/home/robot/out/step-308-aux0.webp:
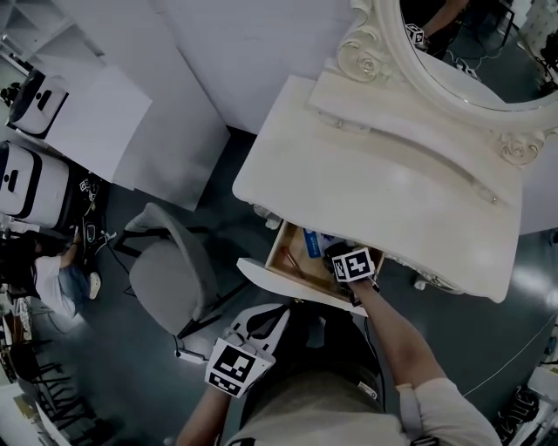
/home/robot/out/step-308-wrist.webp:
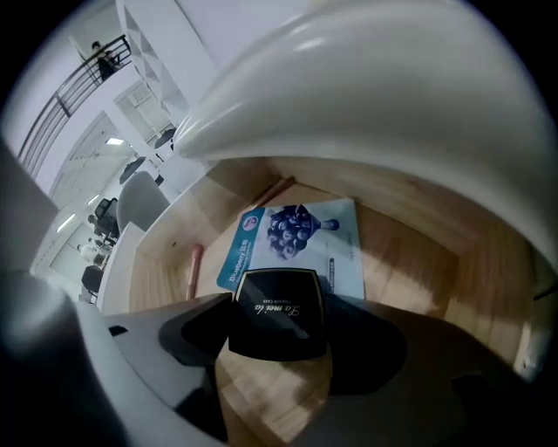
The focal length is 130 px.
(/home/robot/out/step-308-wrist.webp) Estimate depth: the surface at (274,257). 5.7 inches
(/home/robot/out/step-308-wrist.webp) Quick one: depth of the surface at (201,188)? 6.9 inches
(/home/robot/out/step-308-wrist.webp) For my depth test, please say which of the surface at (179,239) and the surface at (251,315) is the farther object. the surface at (179,239)
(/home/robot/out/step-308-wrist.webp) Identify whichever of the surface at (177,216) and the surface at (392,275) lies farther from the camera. the surface at (177,216)
